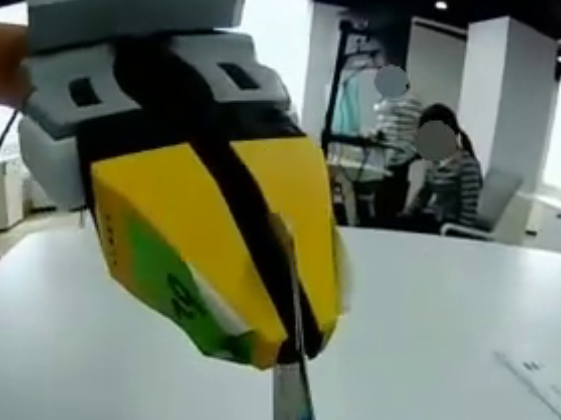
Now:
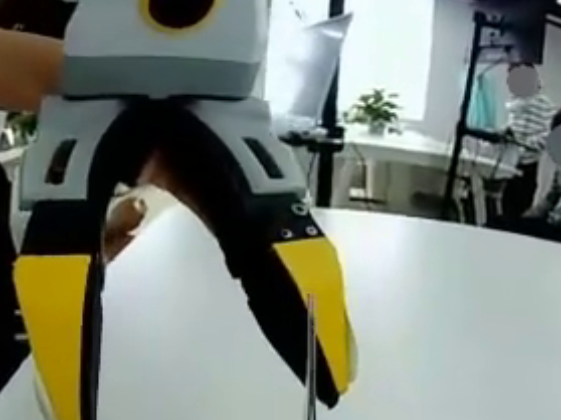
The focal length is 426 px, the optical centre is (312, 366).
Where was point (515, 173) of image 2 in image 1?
[385, 174]
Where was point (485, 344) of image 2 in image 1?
hidden
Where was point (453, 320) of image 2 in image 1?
hidden
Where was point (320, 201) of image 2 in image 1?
hidden
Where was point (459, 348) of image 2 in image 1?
hidden
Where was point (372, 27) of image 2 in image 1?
hidden
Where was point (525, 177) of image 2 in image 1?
[396, 178]
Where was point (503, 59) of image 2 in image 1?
[368, 64]
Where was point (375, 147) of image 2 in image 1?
hidden
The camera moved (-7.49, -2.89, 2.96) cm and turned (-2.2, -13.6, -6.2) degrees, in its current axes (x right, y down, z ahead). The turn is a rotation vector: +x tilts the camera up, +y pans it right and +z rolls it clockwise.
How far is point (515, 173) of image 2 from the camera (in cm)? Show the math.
In image 1: (385, 174)
Lens distortion: too large to triangulate
Depth by eye ≈ 184.5 cm
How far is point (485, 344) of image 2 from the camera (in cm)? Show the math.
In image 1: hidden, so can't triangulate
Depth by eye ≈ 34.5 cm
